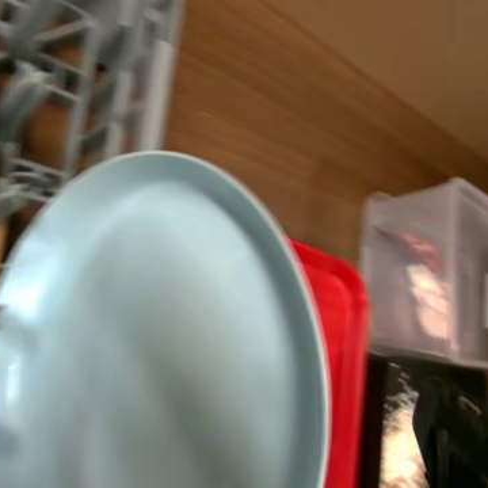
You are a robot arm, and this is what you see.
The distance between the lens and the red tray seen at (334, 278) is 0.460 meters.
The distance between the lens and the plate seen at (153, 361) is 0.186 meters.
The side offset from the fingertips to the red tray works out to 0.136 meters right.
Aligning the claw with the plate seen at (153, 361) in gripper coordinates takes 0.021 meters left and 0.054 meters down.
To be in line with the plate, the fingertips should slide 0.021 meters left.
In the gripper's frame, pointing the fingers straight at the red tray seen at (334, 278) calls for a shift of 0.136 meters right and 0.161 meters down.
